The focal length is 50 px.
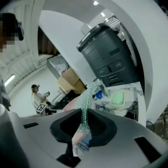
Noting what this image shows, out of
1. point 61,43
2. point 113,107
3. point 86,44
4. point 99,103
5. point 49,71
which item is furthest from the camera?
point 49,71

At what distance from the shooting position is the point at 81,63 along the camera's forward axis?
871 mm

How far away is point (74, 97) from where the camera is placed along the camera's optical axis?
34.52 inches

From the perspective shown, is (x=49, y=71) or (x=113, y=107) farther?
(x=49, y=71)

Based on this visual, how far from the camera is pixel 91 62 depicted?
65.4 cm

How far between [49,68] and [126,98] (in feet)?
7.205

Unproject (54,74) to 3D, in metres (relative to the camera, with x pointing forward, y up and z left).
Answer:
(1.635, 0.353, 1.069)

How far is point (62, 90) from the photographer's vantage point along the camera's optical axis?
1198 mm

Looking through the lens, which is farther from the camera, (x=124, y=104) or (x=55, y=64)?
(x=55, y=64)

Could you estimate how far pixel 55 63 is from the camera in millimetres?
1416

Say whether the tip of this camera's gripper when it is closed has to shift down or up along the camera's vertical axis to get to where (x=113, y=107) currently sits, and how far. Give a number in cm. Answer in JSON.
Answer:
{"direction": "down", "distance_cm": 8.5}

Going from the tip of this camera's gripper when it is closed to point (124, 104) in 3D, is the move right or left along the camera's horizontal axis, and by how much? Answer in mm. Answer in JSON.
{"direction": "right", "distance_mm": 230}

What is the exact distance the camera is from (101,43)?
0.432m

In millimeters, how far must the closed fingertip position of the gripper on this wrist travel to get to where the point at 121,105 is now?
256

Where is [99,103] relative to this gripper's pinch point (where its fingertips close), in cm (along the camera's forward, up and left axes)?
(29.4, -11.8, -13.5)

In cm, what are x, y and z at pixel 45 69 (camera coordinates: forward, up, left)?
(276.7, 98.2, 258.5)

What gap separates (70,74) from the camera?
815mm

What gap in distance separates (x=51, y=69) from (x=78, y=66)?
1.291 m

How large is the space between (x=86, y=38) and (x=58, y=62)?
1.382 metres

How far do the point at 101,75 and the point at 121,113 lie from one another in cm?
55.3

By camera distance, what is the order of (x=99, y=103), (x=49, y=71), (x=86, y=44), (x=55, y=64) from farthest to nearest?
(x=49, y=71)
(x=55, y=64)
(x=86, y=44)
(x=99, y=103)

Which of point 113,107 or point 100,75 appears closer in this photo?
point 113,107

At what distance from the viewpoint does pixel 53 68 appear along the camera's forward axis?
1394 mm

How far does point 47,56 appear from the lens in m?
2.035

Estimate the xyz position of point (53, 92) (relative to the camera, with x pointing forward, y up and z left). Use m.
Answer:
(2.840, -0.550, 1.904)

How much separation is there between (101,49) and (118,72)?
13.42 inches

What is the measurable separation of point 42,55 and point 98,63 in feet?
8.413
